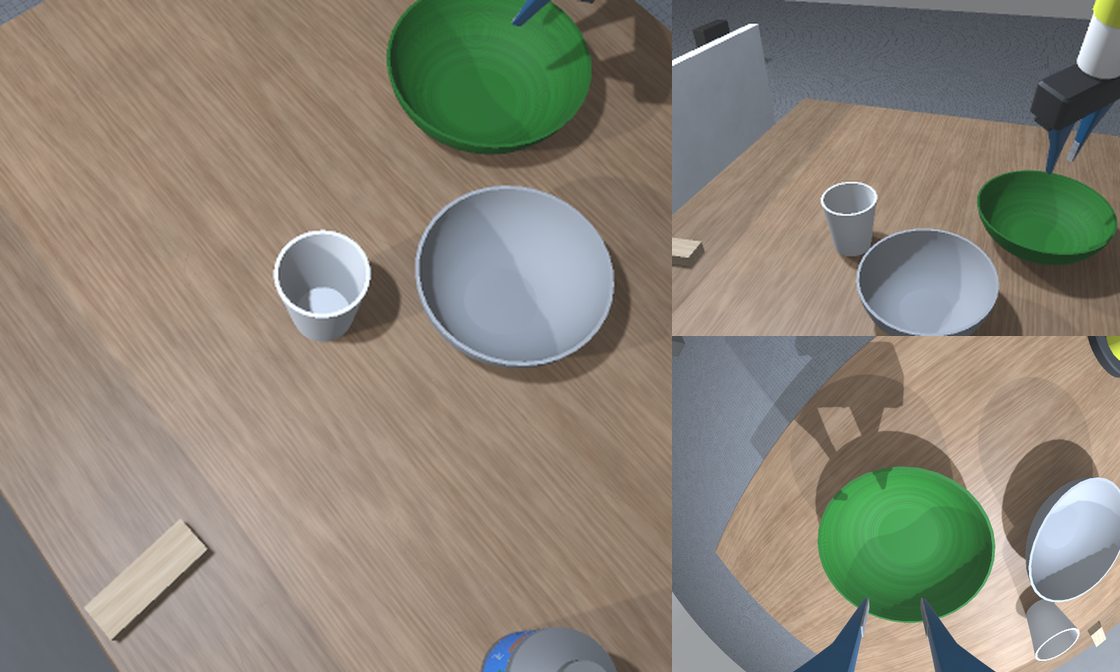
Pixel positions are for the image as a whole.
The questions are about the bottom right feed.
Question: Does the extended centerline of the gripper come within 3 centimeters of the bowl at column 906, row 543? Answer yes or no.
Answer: yes

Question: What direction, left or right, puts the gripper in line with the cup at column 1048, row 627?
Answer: right

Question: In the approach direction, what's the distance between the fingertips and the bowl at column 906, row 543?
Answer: about 4.9 inches

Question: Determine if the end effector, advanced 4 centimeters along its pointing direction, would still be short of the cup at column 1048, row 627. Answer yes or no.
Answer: yes

